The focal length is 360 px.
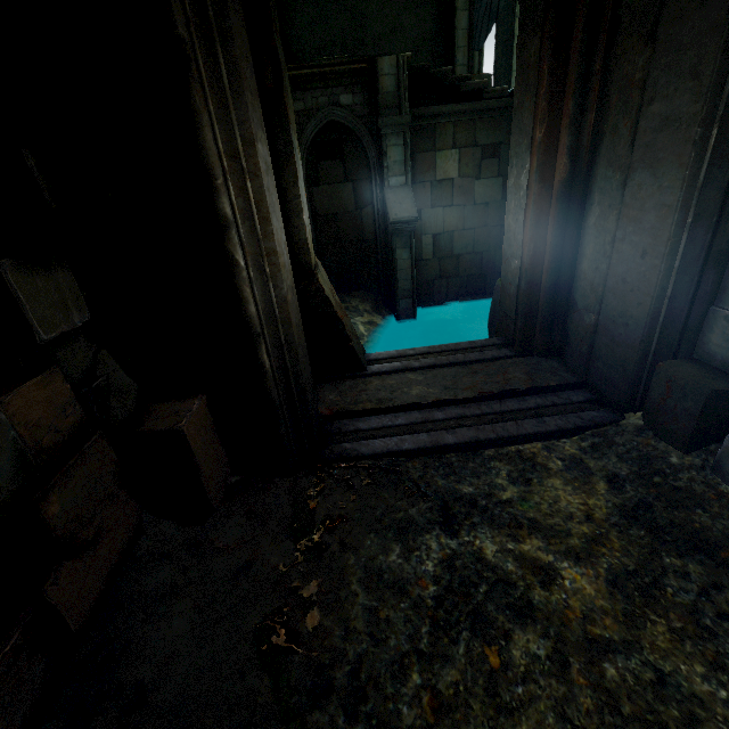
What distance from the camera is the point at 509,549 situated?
204 cm

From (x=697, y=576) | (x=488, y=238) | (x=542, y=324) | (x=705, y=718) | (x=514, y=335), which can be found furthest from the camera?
(x=488, y=238)

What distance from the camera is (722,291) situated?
2.26 m

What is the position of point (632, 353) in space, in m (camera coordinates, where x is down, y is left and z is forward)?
(-0.08, -2.00, 2.71)

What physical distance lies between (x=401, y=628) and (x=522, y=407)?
2.03 metres

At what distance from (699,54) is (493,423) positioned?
252cm

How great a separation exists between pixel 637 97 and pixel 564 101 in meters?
0.67

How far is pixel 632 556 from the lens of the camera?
1957 mm

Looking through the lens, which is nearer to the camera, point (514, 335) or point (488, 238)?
point (514, 335)

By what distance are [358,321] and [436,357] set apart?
599cm

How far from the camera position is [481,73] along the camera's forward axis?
10.6 m

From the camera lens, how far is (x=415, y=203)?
29.5 ft

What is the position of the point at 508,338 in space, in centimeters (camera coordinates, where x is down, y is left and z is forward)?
(-30, -169, 428)

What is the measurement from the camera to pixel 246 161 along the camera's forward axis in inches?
75.8

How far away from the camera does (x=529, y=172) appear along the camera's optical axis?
3.30 meters

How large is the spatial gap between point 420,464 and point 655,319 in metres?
1.93

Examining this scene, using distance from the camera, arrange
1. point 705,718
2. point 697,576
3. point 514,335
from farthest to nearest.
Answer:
point 514,335 → point 697,576 → point 705,718

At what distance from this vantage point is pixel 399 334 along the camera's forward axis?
32.5ft

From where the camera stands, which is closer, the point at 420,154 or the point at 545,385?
the point at 545,385

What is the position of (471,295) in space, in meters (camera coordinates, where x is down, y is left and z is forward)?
(-2.12, -3.27, 11.20)

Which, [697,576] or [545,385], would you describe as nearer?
[697,576]

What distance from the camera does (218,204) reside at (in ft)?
6.04

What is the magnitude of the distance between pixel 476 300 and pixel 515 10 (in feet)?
36.4
